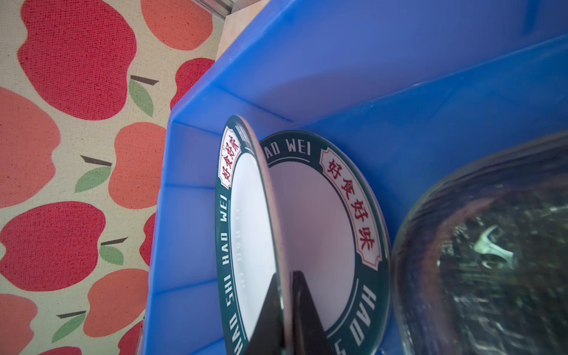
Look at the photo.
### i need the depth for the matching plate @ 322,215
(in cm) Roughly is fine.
About 15 cm.

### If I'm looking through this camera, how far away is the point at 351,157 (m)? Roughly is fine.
About 0.16 m.

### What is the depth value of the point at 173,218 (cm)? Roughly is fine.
About 20 cm.

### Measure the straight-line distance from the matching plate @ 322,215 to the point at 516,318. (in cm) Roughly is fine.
About 10 cm.

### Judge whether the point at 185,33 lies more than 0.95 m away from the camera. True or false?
False.

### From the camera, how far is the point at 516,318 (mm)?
About 78 mm.

